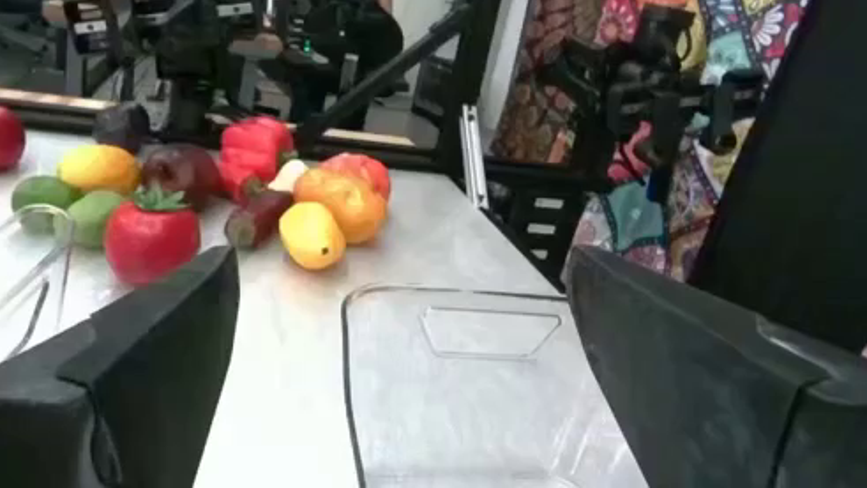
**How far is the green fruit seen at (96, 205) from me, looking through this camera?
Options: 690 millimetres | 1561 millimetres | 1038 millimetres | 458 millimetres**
458 millimetres

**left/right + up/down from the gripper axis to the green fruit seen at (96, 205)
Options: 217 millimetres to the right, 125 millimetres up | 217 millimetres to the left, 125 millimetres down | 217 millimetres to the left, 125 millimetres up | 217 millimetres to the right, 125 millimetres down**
217 millimetres to the left, 125 millimetres down

